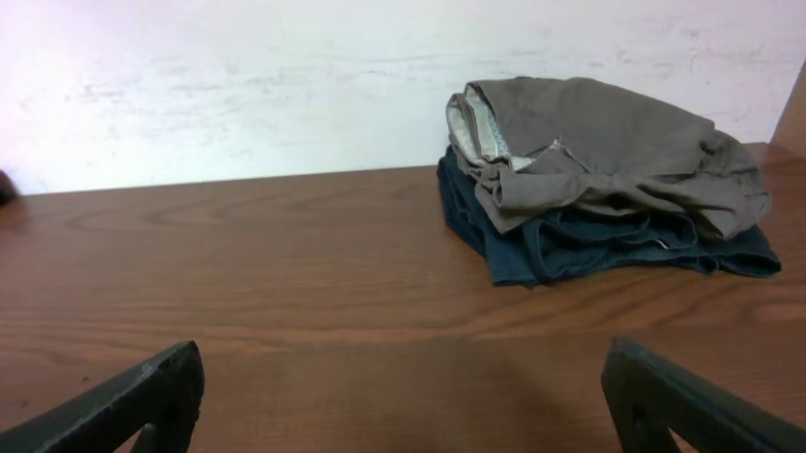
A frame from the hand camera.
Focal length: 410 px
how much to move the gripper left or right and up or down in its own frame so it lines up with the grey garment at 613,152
0.219 m to the right and 0.035 m down
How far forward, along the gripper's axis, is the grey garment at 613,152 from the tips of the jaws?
0.341 m
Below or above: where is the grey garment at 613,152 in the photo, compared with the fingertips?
above
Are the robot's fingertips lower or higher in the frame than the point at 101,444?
higher
